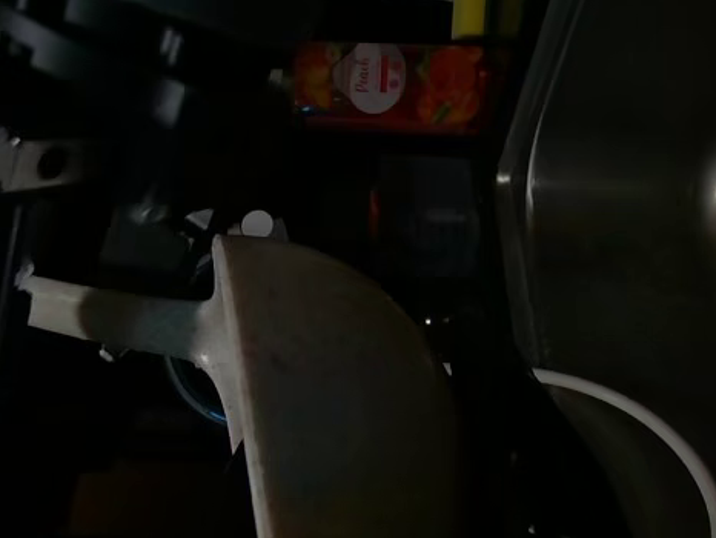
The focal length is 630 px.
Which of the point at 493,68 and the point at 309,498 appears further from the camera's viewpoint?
the point at 493,68

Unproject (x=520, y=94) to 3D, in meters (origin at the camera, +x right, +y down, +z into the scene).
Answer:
(0.147, -0.158, 0.567)

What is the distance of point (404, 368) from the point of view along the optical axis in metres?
0.077

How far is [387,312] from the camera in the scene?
82mm

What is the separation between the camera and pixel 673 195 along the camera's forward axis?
576 millimetres

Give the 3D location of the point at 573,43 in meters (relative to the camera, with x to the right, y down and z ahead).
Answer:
(0.177, -0.185, 0.513)

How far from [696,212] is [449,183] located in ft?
0.778

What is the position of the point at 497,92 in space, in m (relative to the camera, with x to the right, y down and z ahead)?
(0.133, -0.169, 0.599)

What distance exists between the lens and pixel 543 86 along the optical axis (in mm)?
548

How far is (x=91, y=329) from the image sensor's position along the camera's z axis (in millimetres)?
110

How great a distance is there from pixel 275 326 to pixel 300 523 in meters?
0.021

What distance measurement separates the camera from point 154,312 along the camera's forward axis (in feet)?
0.343

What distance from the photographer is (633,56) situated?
50.9 centimetres

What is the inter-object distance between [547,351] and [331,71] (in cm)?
35.4

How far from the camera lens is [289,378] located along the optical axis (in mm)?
69

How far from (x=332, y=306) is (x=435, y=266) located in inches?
23.29

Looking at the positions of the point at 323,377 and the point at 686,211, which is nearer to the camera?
the point at 323,377

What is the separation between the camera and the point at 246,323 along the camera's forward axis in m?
0.071

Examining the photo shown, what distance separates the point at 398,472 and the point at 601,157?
561 mm

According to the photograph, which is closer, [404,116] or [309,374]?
[309,374]
